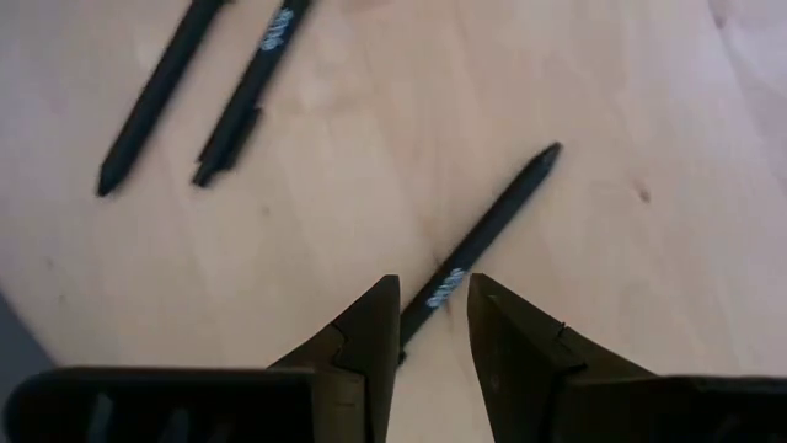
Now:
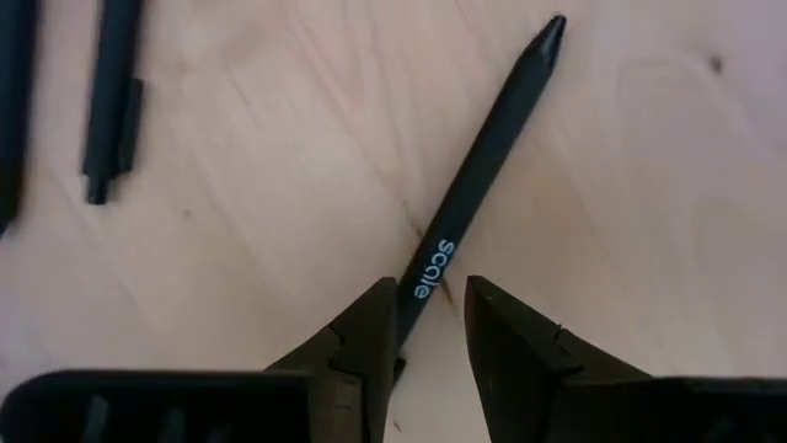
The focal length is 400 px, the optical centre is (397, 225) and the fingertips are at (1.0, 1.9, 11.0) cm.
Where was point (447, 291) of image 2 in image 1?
[449, 308]
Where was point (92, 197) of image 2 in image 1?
[198, 180]
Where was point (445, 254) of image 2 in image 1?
[456, 278]
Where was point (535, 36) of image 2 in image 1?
[540, 152]
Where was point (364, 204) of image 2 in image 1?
[403, 234]
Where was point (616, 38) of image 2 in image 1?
[589, 165]
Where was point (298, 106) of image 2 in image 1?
[371, 156]
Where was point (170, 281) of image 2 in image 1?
[237, 260]
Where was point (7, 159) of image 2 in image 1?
[138, 137]
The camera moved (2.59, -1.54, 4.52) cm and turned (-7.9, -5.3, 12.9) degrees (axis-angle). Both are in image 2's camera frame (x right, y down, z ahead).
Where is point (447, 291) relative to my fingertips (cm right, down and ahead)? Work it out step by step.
Same point in image 1: (449, 308)
Lens distortion: small
With the camera's turn undone = (449, 308) rotated by (7.9, 5.3, -12.9) degrees = (497, 235)
Parallax in y = 235 − 291 = -56 px
Pixels from centre = 235 − 225 = 10 px
Depth = (focal length × move down − pixels from centre × move ahead) / parallax = (400 × (-1.54) − 10 × 4.52) / (-56) = (-616 − 45.2) / (-56) = -661.2 / (-56) = 11.8 cm
Right of the camera = (x − centre x) × depth / focal length = (447 − 397) × 11.8 / 400 = 1.5 cm
Down from the camera = (y − centre y) × depth / focal length = (291 − 225) × 11.8 / 400 = 1.9 cm
From the fingertips = (right, down, depth) − fingertips = (1.5, 1.9, 11.8) − (1.0, 1.9, 11.0) = (0.5, 0.0, 0.8) cm
Between the fingers? maybe
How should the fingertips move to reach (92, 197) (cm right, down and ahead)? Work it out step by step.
Same point in image 1: (198, 180)
Lens distortion: small
With the camera's turn undone = (198, 180) rotated by (7.9, 5.3, -12.9) degrees = (228, 167)
Parallax in x = 228 − 92 = 136 px
Pixels from centre = 228 − 397 = -169 px
Depth = (focal length × move right − pixels from centre × move ahead) / parallax = (400 × 2.59 − (-169) × 4.52) / 136 = (1036 − (-763.88)) / 136 = 1799.88 / 136 = 13.2 cm
Right of the camera = (x − centre x) × depth / focal length = (92 − 397) × 13.2 / 400 = -10.1 cm
Down from the camera = (y − centre y) × depth / focal length = (197 − 225) × 13.2 / 400 = -0.9 cm
From the fingertips = (right, down, depth) − fingertips = (-10.1, -0.9, 13.2) − (1.0, 1.9, 11.0) = (-11.1, -2.8, 2.2) cm
Between the fingers? no
